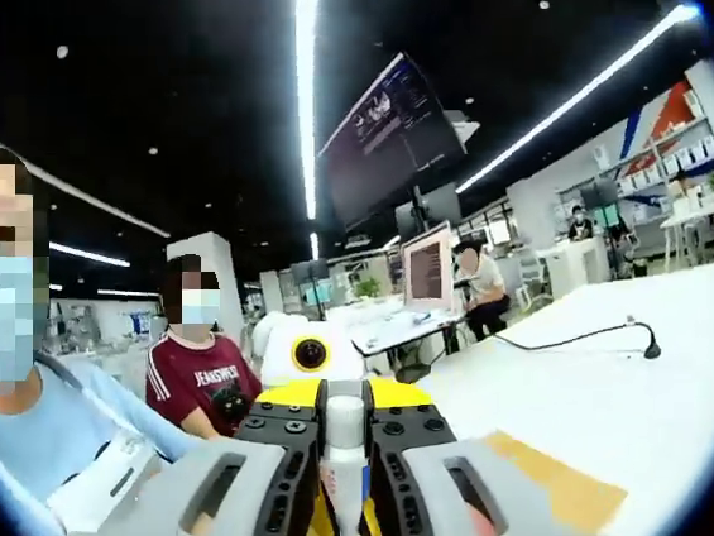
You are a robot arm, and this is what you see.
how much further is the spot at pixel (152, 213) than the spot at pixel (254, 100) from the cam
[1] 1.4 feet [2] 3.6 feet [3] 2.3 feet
[2]
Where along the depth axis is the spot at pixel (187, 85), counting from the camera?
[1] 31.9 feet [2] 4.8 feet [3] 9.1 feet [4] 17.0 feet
[2]
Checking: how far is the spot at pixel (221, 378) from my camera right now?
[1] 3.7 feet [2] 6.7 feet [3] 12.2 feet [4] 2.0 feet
[4]
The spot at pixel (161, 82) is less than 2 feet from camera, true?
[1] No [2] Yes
[1]
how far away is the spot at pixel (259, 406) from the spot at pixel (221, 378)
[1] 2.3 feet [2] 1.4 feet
[1]
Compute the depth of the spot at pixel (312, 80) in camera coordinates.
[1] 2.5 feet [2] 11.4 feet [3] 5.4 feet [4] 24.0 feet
[3]
